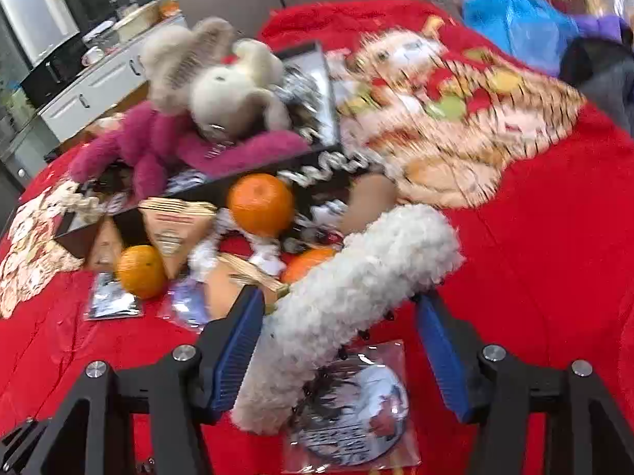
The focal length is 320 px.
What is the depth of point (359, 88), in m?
0.301
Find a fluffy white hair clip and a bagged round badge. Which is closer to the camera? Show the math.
Fluffy white hair clip: at (355, 304), depth ≈ 10.4 cm
Bagged round badge: at (352, 407), depth ≈ 12.4 cm
Compare the depths: 10.4 < 12.4
Closer to the camera: fluffy white hair clip
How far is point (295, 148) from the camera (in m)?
0.209
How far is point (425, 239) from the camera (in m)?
0.102
